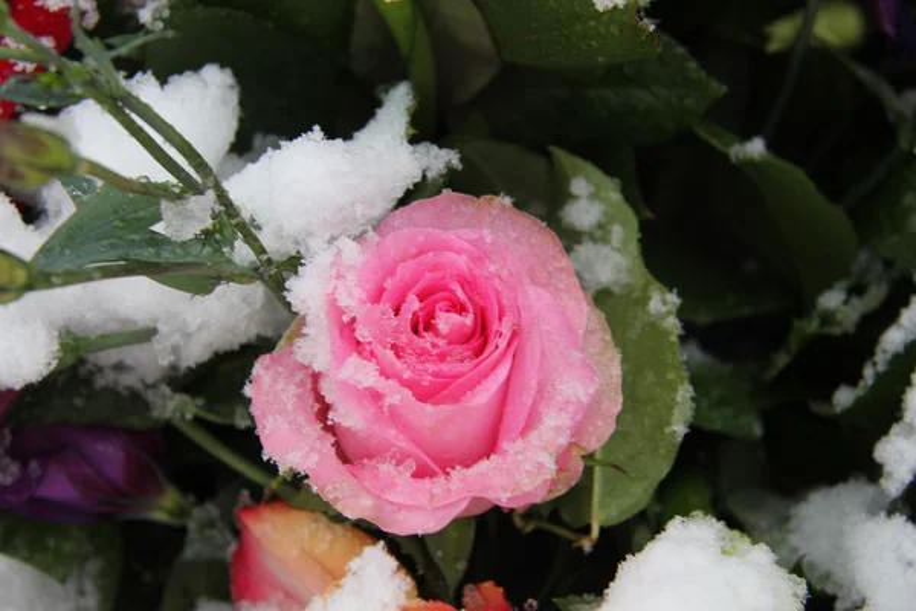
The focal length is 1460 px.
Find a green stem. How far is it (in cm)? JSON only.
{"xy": [135, 271], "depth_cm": 23.4}
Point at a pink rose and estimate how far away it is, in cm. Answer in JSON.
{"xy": [440, 370], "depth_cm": 25.6}
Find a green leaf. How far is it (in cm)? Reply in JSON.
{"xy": [640, 368], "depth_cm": 29.7}
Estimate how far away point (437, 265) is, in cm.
26.4
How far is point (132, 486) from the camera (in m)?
0.325
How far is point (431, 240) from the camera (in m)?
0.265
